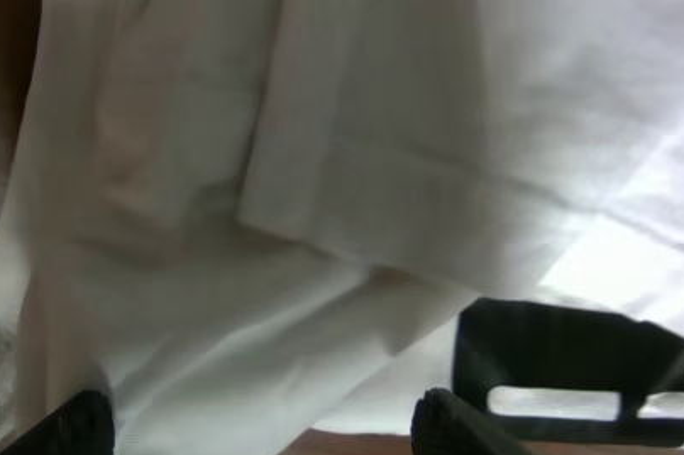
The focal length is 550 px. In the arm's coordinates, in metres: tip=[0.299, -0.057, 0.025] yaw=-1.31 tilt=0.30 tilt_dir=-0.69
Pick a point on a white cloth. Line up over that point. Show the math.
White cloth: at (380, 119)
Going straight down, the gripper lands at: (239, 364)
Offset right in the picture: about 0.031 m
Offset up in the picture: about 0.049 m
Picture right, in the arm's axes = (cos(yaw), sin(yaw)) = (cos(-1.31), sin(-1.31)) = (0.258, -0.966)
Picture up, in the arm's axes = (-sin(yaw), cos(yaw)) = (0.966, 0.258)
Move = offset right * picture right + offset up * picture up = 0.031 * (0.258, -0.966) + 0.049 * (0.966, 0.258) = (0.055, -0.017) m
New position = tip + move = (0.299, -0.057) + (0.055, -0.017) = (0.354, -0.074) m
Length of the move = sqrt(0.055^2 + (-0.017)^2) = 0.058 m
Already lined up (within 0.02 m)? 0.058 >= 0.02, so no
